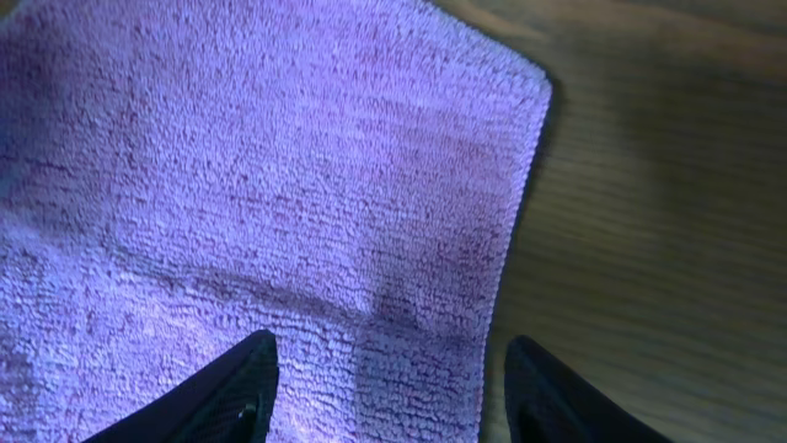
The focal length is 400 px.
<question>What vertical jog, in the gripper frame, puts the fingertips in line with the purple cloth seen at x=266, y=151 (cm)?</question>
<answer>Go 3.3 cm up.</answer>
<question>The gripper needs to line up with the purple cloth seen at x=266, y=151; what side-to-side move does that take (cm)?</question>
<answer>Best guess: 4.6 cm to the left.</answer>
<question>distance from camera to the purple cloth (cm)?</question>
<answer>That's 14.8 cm.</answer>
